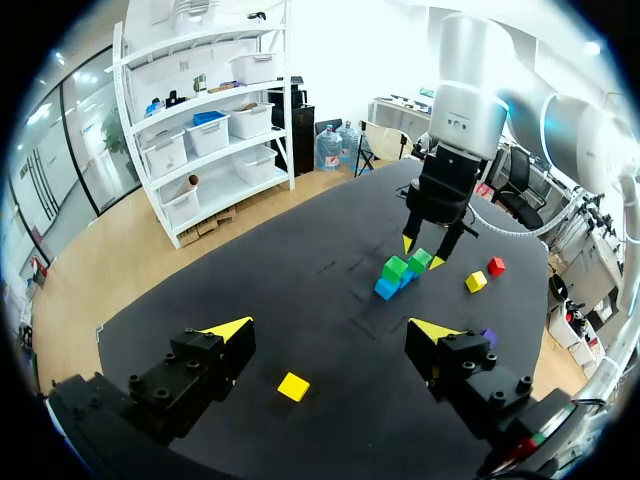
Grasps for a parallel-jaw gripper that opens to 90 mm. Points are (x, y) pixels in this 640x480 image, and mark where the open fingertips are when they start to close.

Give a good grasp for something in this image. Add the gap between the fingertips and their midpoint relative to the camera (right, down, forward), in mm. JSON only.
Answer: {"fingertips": [[278, 378], [312, 397]], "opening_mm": 52, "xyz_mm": [-46, 193, 232]}

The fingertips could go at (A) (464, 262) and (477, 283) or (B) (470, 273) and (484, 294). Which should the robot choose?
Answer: B

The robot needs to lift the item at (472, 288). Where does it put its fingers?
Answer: [[469, 271], [479, 299]]

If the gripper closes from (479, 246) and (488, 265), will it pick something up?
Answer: No

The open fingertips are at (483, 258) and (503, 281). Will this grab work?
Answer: Yes

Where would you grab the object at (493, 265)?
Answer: [[489, 259], [499, 279]]

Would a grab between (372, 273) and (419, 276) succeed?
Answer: No

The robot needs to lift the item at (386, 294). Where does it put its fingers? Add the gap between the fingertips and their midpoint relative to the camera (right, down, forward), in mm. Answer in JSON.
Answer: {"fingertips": [[377, 269], [403, 288]], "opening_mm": 56, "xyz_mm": [101, 58, 339]}

